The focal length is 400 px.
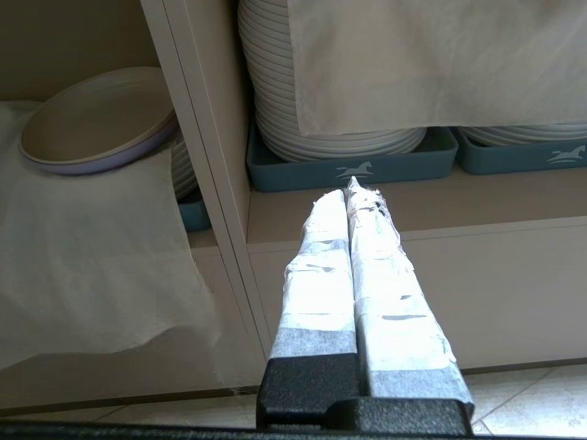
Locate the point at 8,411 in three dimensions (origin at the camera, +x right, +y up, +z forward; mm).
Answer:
(-501, -338, 713)

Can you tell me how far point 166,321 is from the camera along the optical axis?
0.476 m

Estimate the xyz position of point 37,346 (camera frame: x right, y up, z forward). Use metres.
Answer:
(-0.308, -0.153, 0.487)

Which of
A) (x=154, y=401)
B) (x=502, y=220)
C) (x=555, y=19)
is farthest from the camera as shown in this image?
(x=154, y=401)

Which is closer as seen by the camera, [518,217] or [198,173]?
[198,173]

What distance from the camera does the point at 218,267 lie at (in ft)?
1.478

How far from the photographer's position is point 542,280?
18.96 inches

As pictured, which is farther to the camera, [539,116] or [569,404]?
[569,404]

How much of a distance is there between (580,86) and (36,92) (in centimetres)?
76.8

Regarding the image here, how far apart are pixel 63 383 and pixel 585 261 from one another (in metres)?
0.786

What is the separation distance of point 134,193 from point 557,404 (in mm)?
711

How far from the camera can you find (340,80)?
39.0cm

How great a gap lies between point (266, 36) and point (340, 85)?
0.286ft

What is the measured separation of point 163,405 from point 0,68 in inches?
24.03

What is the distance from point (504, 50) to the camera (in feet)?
1.191

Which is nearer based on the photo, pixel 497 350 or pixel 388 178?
pixel 388 178

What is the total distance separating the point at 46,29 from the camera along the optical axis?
592 mm

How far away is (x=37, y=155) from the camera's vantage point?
17.16 inches

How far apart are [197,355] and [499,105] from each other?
1.701 feet

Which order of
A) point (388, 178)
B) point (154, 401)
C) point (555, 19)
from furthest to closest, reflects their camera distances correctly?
point (154, 401)
point (388, 178)
point (555, 19)

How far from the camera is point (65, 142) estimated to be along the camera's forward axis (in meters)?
0.464

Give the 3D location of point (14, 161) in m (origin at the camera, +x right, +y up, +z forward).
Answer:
(-0.313, 0.066, 0.455)

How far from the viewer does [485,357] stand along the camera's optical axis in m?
0.615
